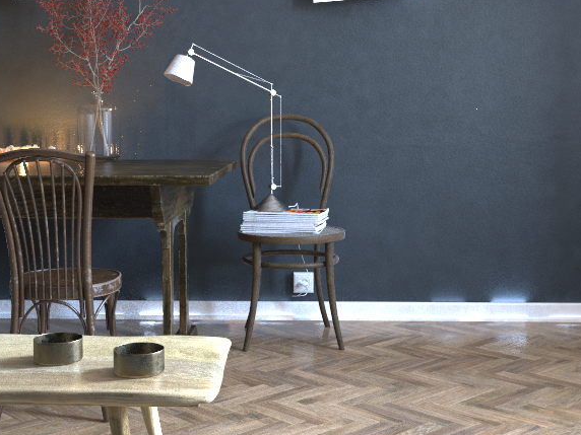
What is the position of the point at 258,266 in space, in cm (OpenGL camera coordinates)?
(-12, -19, -350)

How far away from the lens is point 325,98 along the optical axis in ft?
13.1

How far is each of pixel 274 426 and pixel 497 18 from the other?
217 centimetres

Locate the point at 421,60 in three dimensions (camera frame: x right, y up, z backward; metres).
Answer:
(0.57, 0.69, -3.95)

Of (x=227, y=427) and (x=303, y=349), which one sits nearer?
(x=227, y=427)

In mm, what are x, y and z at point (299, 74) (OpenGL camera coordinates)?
(38, 635, -3969)

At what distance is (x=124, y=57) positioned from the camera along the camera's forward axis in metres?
3.97

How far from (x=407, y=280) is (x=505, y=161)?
0.68 m

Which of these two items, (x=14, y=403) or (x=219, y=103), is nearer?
(x=14, y=403)

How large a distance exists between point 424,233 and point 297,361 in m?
0.99

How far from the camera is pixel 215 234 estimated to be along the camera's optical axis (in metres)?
4.06

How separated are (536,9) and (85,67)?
2.01 m

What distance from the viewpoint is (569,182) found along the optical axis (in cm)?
399

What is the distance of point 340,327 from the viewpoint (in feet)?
12.9

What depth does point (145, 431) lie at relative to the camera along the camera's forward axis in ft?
8.58

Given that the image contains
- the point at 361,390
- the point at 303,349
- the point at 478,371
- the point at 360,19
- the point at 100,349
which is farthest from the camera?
the point at 360,19

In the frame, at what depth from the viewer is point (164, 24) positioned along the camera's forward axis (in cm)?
396

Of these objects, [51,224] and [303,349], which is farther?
[51,224]

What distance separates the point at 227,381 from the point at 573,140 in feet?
6.31

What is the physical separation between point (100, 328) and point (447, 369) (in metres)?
1.52

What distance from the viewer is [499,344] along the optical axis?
363cm

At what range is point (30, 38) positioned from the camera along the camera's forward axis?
13.0 feet

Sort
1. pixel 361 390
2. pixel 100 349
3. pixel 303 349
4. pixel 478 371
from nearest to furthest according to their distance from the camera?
pixel 100 349 < pixel 361 390 < pixel 478 371 < pixel 303 349
